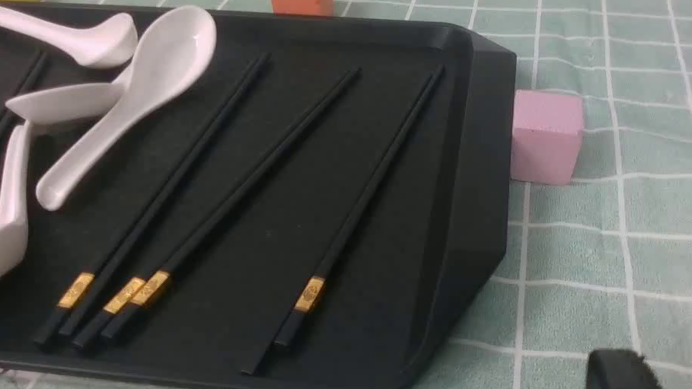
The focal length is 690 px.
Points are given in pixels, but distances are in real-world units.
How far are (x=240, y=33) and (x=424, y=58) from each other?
13.6 centimetres

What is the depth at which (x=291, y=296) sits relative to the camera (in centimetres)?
31.7

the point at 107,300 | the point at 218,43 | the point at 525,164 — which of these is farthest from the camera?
the point at 218,43

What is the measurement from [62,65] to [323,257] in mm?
274

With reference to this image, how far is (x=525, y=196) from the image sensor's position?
1.194 feet

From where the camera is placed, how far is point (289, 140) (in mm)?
407

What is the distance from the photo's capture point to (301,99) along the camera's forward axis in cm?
44.8

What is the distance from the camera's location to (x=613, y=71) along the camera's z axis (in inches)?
18.52

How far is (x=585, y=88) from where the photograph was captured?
456mm

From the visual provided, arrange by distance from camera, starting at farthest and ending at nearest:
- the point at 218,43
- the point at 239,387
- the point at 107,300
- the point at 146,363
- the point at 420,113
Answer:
the point at 218,43 > the point at 420,113 > the point at 107,300 > the point at 146,363 > the point at 239,387

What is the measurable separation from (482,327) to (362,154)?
0.455 feet

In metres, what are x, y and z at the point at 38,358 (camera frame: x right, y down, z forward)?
(-0.124, 0.067, 0.292)

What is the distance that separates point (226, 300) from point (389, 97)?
7.11 inches

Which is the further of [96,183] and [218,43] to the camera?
[218,43]

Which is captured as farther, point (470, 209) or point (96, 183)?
point (96, 183)

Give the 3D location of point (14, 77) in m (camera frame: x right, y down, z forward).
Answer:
(-0.222, -0.078, 0.498)

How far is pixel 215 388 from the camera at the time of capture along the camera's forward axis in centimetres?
27.1

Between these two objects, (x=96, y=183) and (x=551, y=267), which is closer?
(x=551, y=267)

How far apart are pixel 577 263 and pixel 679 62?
0.761 feet

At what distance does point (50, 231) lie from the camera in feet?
1.220

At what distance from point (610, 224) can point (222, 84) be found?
265 millimetres

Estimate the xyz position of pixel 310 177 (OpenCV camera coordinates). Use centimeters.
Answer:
(-1.9, -0.9, 38.4)

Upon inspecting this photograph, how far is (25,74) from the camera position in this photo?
49.7 centimetres
